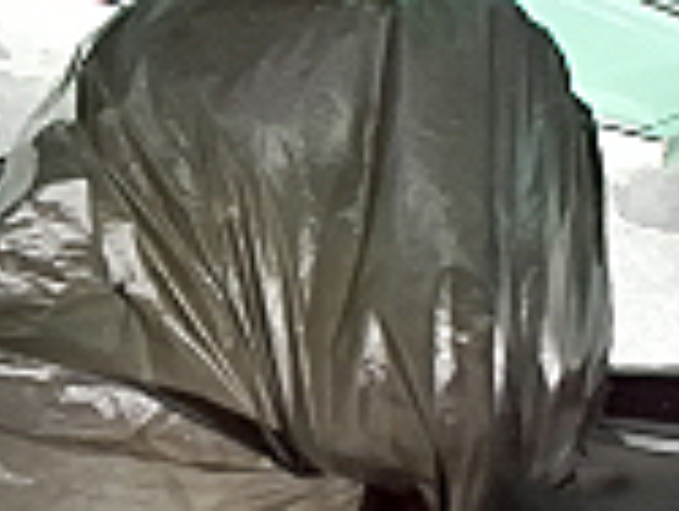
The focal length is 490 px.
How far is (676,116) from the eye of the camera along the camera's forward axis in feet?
3.636

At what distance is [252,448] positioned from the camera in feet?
0.439

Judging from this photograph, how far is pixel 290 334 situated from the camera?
0.434 feet

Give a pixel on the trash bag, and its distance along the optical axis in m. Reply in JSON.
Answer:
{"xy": [339, 247], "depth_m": 0.138}

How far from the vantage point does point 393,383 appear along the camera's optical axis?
0.129 m

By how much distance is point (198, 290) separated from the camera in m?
0.135

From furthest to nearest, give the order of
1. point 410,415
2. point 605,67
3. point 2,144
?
point 605,67, point 2,144, point 410,415

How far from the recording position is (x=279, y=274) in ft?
0.441

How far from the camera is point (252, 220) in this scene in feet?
0.450

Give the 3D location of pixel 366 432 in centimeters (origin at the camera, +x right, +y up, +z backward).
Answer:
(0.7, -4.6, -12.8)

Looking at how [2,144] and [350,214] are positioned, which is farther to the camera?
[2,144]

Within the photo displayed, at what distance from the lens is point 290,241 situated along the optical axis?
0.137 metres

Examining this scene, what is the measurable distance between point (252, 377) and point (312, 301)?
0.026 meters

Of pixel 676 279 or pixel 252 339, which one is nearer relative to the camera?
pixel 252 339

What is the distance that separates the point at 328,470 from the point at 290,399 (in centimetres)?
2.1

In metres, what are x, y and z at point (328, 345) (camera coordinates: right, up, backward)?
(-0.003, -0.024, -0.131)

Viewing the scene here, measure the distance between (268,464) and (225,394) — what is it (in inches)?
0.91

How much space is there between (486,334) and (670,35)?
0.978m
